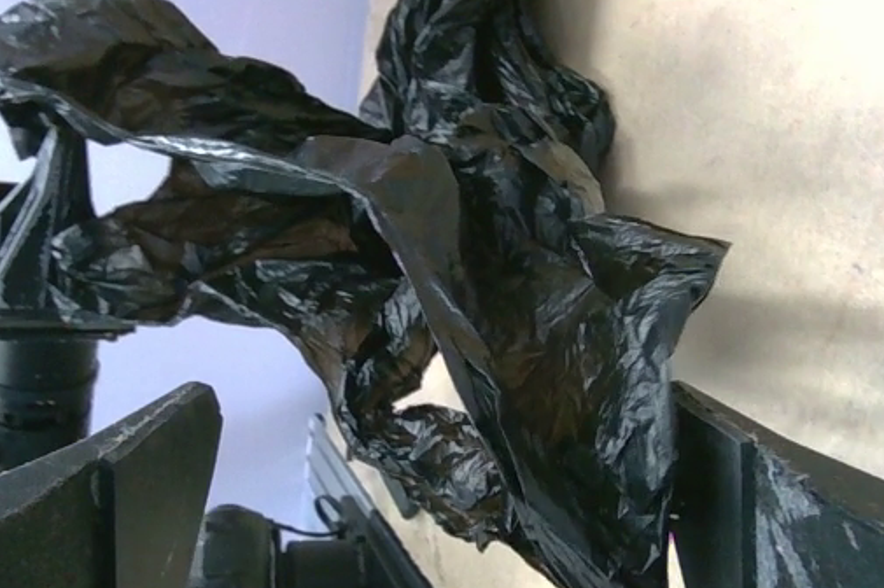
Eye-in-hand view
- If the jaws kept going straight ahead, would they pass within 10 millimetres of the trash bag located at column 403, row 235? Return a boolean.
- False
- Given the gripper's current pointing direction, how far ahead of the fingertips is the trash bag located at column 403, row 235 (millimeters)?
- Around 33 millimetres
